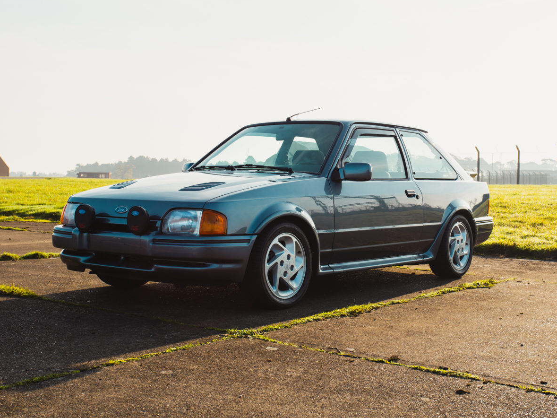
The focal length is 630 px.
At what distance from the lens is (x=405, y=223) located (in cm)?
630

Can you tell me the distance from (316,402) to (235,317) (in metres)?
1.87

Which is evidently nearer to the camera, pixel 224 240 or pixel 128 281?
pixel 224 240

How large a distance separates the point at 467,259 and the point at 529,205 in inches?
347

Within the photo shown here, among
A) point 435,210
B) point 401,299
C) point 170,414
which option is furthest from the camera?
point 435,210

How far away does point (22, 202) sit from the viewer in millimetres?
17609

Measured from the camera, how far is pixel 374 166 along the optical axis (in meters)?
6.19

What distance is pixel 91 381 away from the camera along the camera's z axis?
3274mm

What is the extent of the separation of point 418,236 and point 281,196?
6.66 feet

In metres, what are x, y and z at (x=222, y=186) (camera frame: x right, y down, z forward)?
(-0.45, -0.18, 5.11)

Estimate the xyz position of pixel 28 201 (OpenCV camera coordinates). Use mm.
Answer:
(-6899, -206, 17793)

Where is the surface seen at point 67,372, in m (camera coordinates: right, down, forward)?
(-1.12, 0.87, 3.41)

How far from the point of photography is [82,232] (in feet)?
16.9

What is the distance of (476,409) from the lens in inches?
115

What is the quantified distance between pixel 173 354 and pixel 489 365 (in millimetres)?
1830

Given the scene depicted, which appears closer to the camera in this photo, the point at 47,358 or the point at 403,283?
the point at 47,358

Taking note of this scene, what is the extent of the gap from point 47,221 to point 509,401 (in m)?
12.2

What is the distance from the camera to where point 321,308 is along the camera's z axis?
524 cm

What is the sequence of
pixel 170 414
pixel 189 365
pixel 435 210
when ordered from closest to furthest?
1. pixel 170 414
2. pixel 189 365
3. pixel 435 210

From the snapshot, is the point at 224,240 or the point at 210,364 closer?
the point at 210,364

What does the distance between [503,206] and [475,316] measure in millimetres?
11049

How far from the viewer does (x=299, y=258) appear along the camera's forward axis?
5283mm

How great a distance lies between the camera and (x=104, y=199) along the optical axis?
5143 mm
